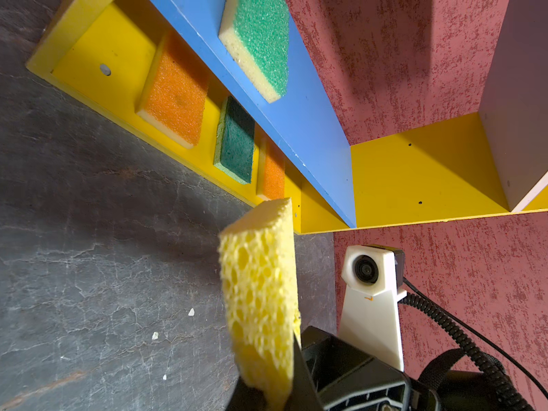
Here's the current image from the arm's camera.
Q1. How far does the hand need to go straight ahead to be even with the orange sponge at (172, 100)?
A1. 0.225 m

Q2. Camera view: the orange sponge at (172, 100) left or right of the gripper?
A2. left

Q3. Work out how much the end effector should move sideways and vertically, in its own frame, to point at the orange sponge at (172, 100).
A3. left 0.112 m, up 0.068 m

